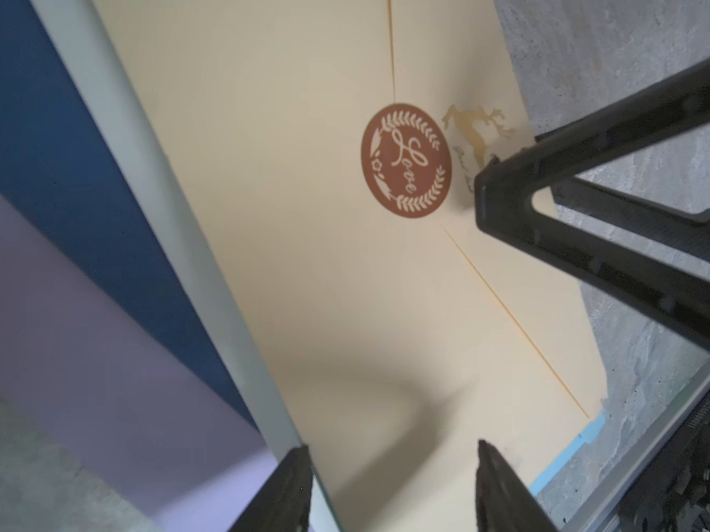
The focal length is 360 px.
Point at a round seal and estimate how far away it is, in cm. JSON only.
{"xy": [405, 149], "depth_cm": 10.7}
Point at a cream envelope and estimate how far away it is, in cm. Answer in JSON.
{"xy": [277, 29], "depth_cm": 8.5}
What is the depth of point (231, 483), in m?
0.109
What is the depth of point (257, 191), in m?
0.089
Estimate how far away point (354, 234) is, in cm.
10.2
